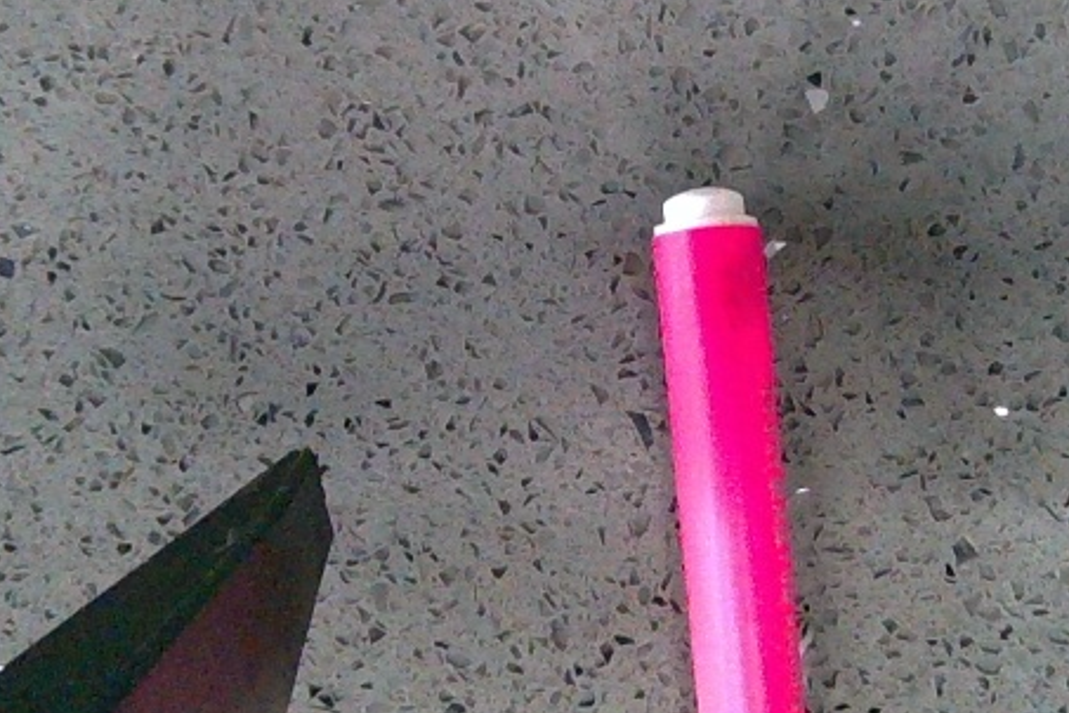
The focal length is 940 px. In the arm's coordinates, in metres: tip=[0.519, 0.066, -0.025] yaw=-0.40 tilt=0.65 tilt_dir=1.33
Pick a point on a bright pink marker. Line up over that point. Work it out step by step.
Bright pink marker: at (730, 520)
Going straight down, the gripper lands at: (698, 460)
Offset right in the picture ≈ 0.004 m
Offset up in the picture ≈ -0.008 m
Picture right, in the arm's axes = (cos(yaw), sin(yaw)) = (cos(-0.40), sin(-0.40)) = (0.921, -0.389)
Picture up, in the arm's axes = (-sin(yaw), cos(yaw)) = (0.389, 0.921)
Move = offset right · picture right + offset up · picture up = 0.004 · (0.921, -0.389) + (-0.008) · (0.389, 0.921) = (0.001, -0.009) m
Target = tip + move = (0.519, 0.066) + (0.001, -0.009) = (0.520, 0.057) m
Length of the move = √(0.001² + (-0.009)²) = 0.009 m
Already lined up (within 0.02 m)? 0.009 < 0.02, so yes
